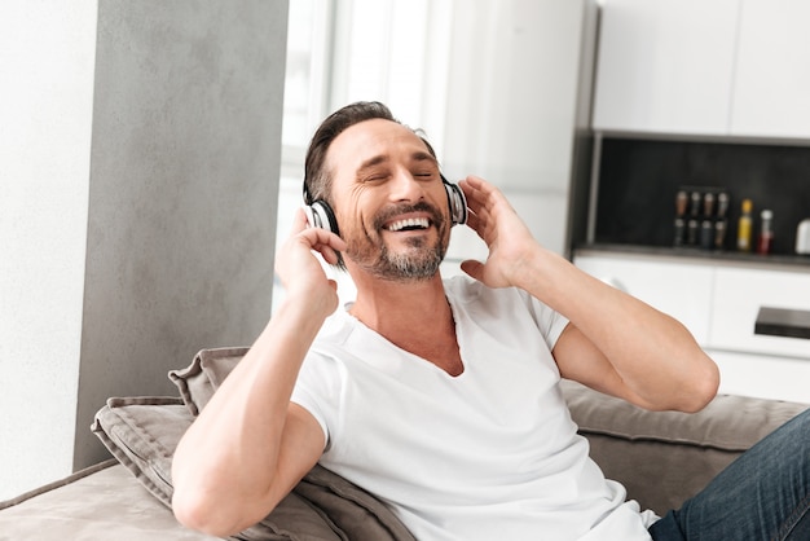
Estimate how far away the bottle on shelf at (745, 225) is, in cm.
449.2
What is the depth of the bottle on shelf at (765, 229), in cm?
446.9
